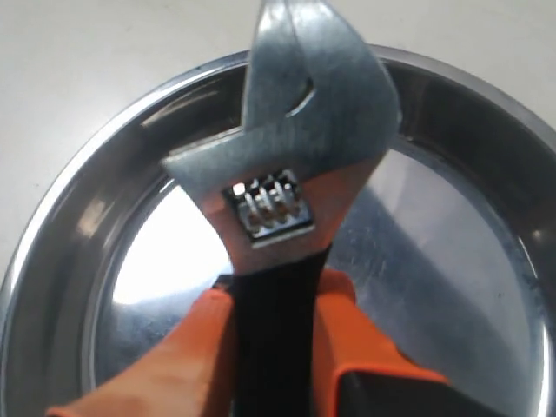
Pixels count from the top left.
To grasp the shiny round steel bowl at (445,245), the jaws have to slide right.
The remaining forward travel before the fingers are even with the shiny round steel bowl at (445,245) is 5.5 cm.
